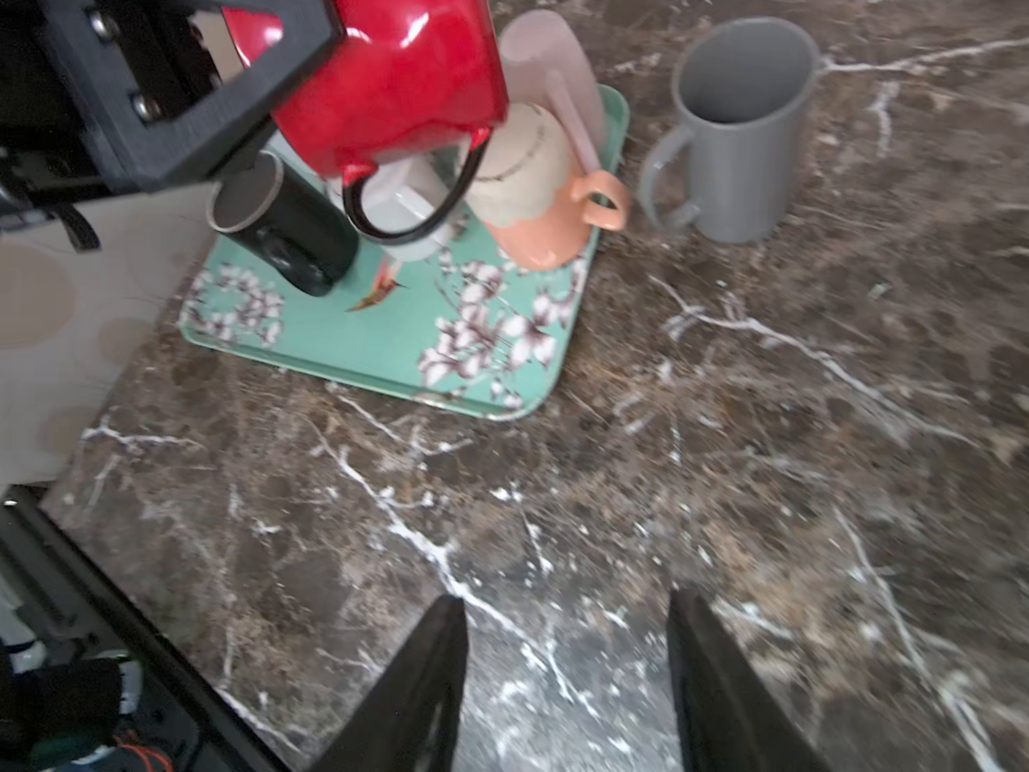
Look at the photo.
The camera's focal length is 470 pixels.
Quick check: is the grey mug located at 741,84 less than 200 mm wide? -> yes
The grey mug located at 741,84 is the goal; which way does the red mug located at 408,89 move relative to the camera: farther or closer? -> farther
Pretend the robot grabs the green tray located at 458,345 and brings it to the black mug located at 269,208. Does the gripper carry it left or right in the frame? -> left
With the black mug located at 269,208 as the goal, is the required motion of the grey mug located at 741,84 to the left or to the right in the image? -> left
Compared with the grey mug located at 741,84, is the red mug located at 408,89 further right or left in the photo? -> left
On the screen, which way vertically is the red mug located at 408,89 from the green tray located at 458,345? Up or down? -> up
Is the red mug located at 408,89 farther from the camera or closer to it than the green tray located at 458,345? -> closer
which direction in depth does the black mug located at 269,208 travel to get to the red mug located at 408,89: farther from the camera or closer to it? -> closer
